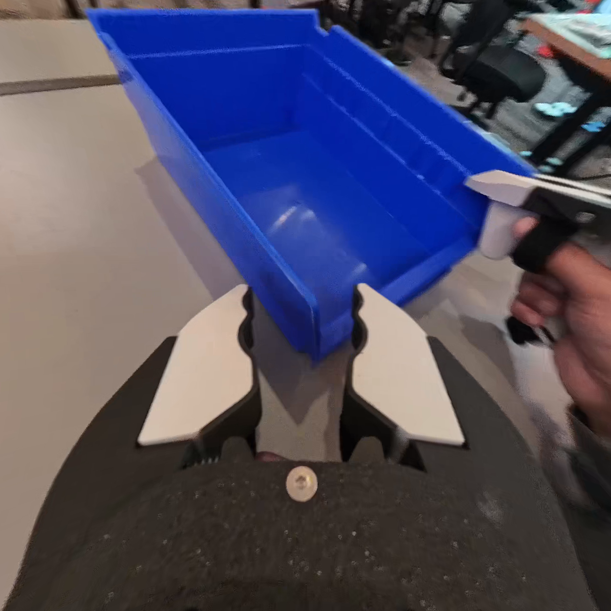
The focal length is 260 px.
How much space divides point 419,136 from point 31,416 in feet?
1.17

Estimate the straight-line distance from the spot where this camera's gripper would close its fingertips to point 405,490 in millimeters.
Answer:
107

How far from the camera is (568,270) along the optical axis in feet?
0.56

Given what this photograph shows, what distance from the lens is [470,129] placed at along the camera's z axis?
20.6 cm

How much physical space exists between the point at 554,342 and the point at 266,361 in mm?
223

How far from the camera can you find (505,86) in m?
1.33

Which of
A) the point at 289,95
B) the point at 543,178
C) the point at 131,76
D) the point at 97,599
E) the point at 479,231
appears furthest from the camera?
the point at 289,95

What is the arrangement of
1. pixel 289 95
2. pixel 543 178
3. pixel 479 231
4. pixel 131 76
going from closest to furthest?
pixel 131 76, pixel 543 178, pixel 479 231, pixel 289 95

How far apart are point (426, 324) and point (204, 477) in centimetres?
22.8

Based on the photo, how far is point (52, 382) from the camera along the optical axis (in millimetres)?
164

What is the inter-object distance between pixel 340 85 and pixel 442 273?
0.765ft

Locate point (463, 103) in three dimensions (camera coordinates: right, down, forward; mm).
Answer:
(1249, -1593, 2023)

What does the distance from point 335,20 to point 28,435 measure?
10.833ft

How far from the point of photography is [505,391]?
0.22 meters

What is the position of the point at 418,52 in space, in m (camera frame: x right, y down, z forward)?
(1.124, -2.522, 2.554)

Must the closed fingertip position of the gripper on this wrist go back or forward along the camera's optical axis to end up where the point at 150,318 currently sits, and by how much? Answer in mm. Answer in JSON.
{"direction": "forward", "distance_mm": 51}

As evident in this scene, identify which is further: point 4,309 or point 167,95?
point 167,95

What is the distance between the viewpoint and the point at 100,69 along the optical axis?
0.33 meters

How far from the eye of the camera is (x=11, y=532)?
13.1cm

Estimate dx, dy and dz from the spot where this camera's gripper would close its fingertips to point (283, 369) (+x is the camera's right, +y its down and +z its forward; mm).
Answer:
(-15, 58, 51)

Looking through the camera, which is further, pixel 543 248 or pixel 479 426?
pixel 543 248

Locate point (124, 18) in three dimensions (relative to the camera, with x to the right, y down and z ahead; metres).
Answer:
(-0.136, -0.216, 0.193)

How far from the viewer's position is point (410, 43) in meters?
2.62

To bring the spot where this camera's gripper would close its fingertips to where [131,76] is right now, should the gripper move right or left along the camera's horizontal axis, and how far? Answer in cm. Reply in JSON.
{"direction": "left", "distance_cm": 10.9}

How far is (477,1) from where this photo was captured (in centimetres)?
121.9

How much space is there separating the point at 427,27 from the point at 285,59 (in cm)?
380.2
